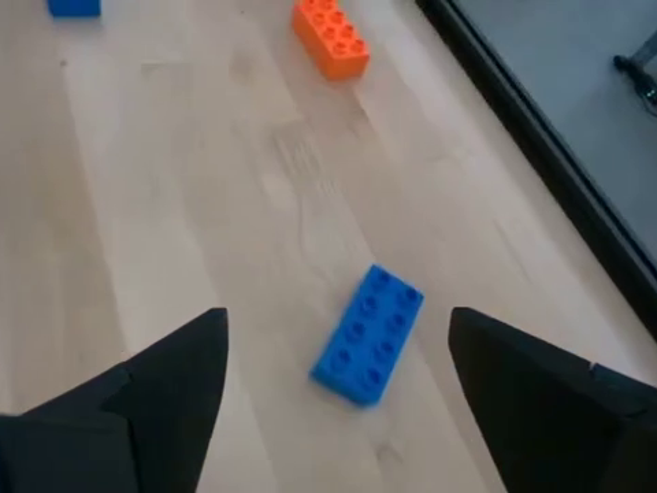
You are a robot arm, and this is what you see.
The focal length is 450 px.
Distance (the surface at column 300, row 369, the surface at column 331, row 452) (millimeters) ... 40
Distance (the surface at column 205, row 145, the surface at column 29, row 181) (millimeters) ... 96
Distance (the surface at column 290, row 236, the surface at column 125, row 264) (millimeters) ... 89
